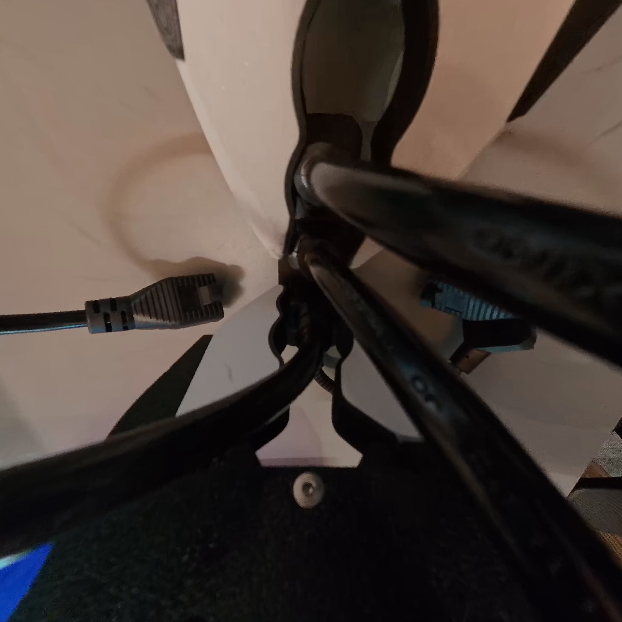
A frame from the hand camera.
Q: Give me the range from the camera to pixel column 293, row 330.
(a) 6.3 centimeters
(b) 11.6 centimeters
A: b
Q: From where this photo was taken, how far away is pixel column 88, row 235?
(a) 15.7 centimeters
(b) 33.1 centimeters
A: a
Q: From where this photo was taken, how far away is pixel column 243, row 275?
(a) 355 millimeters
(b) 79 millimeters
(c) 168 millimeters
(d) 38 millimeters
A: c
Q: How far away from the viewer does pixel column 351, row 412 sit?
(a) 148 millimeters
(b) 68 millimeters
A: b
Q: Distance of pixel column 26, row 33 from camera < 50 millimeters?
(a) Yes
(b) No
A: b
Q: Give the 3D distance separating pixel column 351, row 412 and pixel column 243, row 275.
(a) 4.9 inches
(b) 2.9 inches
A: a
